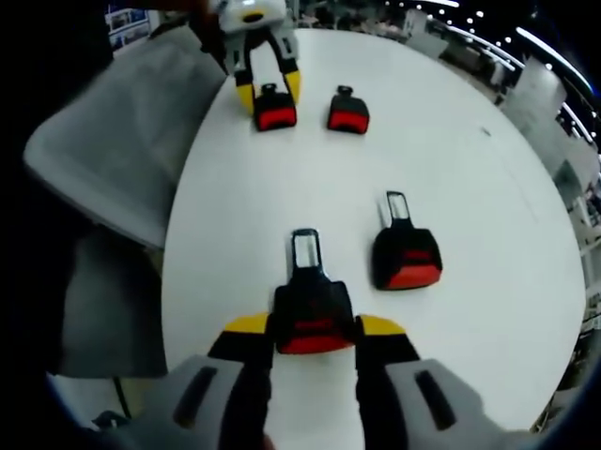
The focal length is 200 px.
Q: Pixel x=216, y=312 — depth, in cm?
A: 12.8 centimetres
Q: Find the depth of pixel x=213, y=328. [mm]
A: 123 millimetres
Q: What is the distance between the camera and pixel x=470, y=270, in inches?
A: 5.7 inches
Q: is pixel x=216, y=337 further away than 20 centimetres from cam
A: No
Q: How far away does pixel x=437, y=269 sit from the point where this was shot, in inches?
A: 4.7 inches
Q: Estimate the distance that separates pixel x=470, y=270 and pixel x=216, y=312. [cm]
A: 23.1 centimetres
